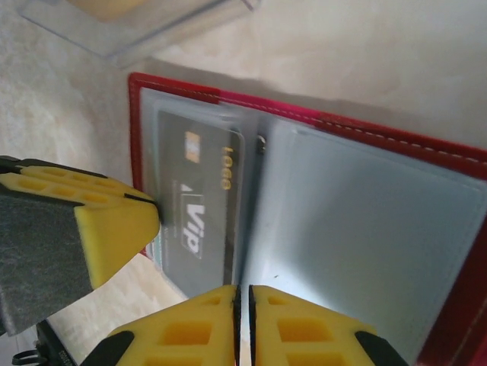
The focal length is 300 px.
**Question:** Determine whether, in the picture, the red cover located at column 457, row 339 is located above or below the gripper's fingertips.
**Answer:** Below

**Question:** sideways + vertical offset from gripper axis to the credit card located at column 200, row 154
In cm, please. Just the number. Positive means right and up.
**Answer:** -1.7, 3.4

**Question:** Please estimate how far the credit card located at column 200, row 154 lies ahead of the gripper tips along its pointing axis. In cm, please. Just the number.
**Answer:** 3.8

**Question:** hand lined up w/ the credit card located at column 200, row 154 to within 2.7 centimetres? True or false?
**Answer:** False

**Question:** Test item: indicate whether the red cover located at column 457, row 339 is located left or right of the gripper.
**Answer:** right

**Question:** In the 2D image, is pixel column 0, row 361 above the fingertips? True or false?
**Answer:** False

